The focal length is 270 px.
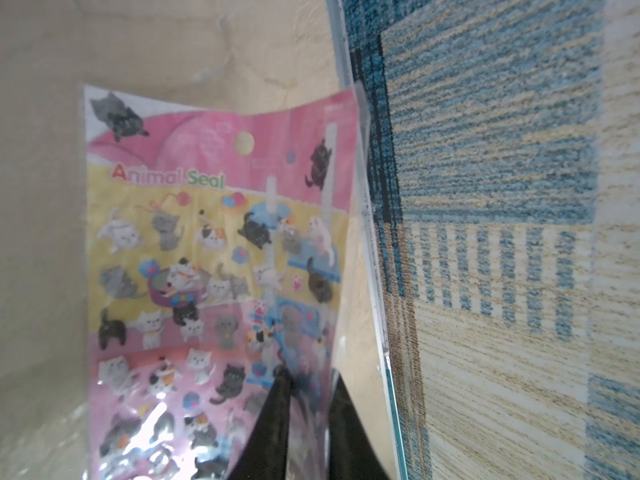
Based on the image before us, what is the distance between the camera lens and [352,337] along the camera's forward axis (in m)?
0.168

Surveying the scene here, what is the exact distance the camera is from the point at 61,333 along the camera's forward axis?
81 mm

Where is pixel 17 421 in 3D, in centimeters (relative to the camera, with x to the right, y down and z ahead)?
(-8.9, 5.0, 7.6)

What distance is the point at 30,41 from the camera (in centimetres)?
7.3

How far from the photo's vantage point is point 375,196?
0.234 metres

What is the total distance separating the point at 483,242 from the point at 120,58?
0.206 metres

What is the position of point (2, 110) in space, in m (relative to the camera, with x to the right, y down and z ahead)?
(-0.087, -0.033, 0.070)

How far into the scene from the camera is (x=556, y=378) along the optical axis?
0.175 metres

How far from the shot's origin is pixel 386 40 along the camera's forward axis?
0.187 m

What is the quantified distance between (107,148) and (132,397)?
3.11 inches

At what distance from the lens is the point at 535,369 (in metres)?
0.183

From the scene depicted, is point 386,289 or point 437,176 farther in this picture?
point 386,289

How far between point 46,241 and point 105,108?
1.68 inches

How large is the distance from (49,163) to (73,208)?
1.3 cm

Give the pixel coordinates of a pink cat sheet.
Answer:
(200, 249)

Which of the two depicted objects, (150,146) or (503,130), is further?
(503,130)

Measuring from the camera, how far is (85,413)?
0.085 metres

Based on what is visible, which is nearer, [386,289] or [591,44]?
[591,44]
